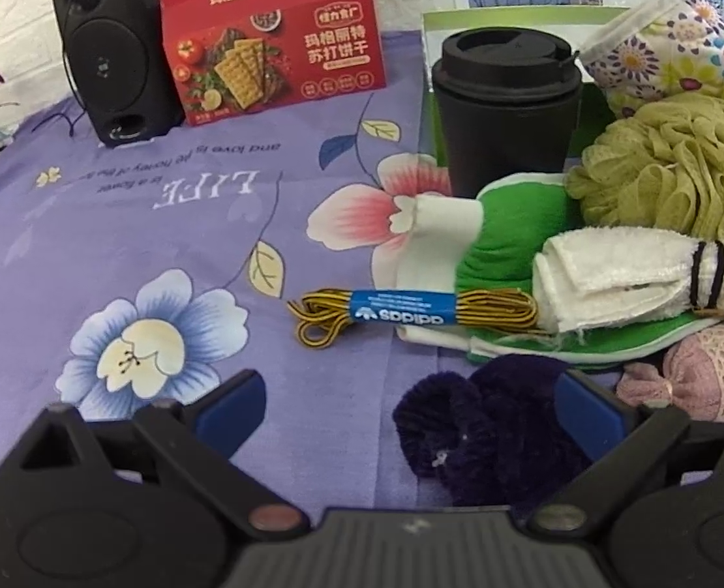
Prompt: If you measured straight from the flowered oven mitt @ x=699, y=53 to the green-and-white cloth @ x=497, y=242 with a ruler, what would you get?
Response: 165 mm

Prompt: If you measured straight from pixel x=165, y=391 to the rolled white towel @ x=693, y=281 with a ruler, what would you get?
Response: 276 mm

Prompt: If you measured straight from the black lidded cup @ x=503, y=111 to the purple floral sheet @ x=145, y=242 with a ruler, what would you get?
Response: 289 mm

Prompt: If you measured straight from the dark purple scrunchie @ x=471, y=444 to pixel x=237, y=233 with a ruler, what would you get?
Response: 247 mm

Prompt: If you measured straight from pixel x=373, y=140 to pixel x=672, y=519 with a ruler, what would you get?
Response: 396 mm

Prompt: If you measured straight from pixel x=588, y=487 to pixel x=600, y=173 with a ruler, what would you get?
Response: 211 mm

